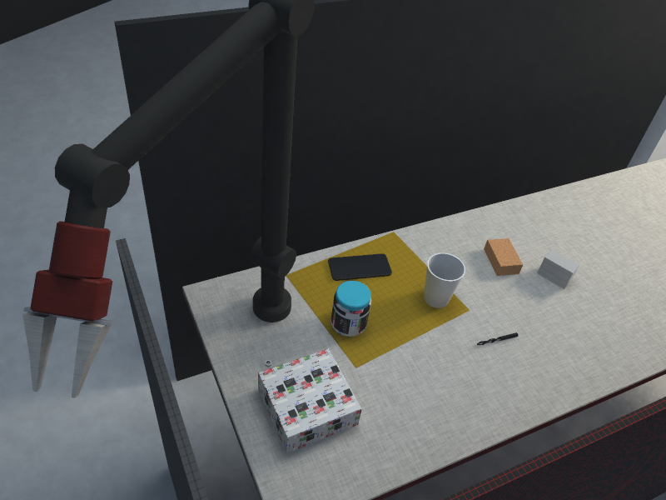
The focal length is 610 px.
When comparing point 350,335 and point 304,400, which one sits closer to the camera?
point 304,400

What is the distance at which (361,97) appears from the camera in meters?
1.68

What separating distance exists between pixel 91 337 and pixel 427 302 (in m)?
0.83

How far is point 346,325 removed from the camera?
4.358 feet

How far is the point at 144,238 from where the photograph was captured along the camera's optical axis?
2723mm

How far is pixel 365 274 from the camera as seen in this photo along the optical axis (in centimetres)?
148.9

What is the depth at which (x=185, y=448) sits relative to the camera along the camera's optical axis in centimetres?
95.6

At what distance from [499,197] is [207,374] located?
4.225 ft

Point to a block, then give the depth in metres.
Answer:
(558, 269), 1.505 metres

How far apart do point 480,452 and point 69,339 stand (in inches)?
67.44

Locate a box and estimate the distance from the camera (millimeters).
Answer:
(503, 257), 1535 millimeters

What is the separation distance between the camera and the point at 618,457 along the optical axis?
129.3 cm

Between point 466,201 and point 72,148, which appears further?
point 466,201

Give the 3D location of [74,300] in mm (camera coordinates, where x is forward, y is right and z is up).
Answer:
(822, -350, -68)

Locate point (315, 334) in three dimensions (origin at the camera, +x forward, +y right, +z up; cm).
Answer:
(135.8, -4.0, -18.9)

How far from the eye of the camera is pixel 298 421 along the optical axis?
113.7cm

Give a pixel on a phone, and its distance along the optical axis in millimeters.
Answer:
(359, 267), 1504 millimeters

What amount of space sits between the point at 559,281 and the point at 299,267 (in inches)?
25.72

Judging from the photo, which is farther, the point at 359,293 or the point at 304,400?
the point at 359,293

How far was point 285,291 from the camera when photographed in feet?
4.57
